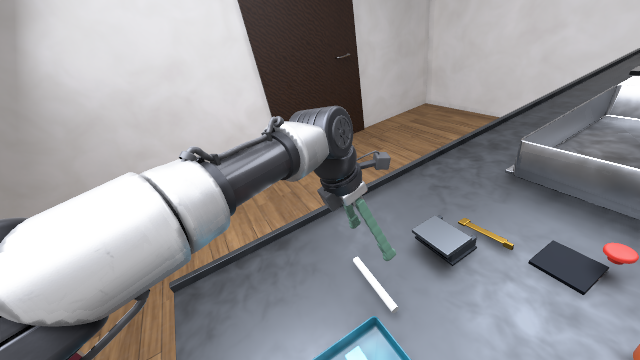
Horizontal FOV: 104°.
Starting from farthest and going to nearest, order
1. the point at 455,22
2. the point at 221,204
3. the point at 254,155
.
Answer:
the point at 455,22 > the point at 254,155 > the point at 221,204

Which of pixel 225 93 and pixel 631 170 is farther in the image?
pixel 225 93

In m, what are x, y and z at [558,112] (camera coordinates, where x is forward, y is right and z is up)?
(1.163, 1.097, 0.311)

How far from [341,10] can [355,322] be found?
3.26m

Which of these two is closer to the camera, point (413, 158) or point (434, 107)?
point (413, 158)

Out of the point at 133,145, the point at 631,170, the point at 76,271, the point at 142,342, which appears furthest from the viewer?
the point at 133,145

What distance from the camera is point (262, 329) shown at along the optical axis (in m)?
0.57

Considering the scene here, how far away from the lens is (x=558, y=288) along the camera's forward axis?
525 millimetres

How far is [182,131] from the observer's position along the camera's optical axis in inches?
104.11

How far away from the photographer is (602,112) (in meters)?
1.03

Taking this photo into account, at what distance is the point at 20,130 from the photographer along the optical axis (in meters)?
2.07

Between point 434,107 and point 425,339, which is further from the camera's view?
point 434,107

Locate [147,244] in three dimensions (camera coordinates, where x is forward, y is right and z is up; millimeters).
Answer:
(167, -114, -43)

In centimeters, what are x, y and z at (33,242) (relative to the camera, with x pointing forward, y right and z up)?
(14.8, -16.7, -3.7)

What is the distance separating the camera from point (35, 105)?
6.755 feet

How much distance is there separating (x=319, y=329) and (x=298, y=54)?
290.8cm

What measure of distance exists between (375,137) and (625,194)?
9.489 feet

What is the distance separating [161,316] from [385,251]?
6.237 ft

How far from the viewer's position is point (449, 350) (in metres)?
0.47

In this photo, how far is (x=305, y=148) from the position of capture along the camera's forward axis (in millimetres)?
287

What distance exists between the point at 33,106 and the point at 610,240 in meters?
3.43

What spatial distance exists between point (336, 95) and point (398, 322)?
3106 mm

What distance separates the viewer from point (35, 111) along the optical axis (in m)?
2.07
